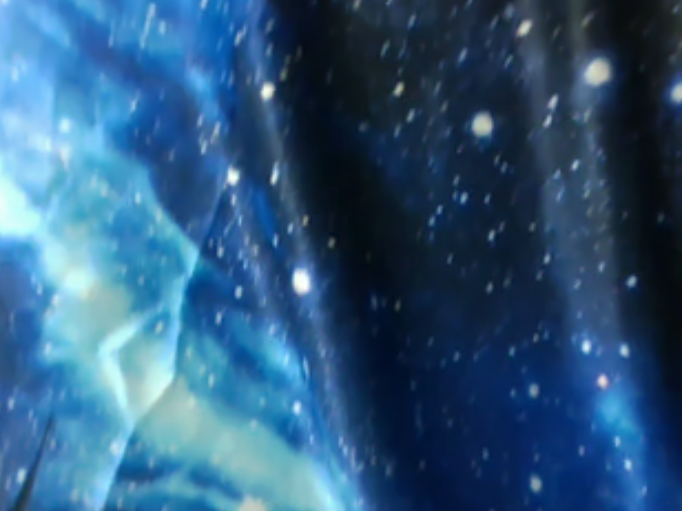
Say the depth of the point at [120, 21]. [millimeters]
That's 404 millimeters.
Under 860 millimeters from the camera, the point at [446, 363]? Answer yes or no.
Yes.
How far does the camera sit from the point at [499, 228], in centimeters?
Roughly 40.8 centimeters from the viewpoint.
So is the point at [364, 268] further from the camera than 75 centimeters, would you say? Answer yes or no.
No.
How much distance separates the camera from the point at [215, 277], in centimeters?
Its depth is about 40.9 centimeters.
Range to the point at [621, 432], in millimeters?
408 millimeters or so.
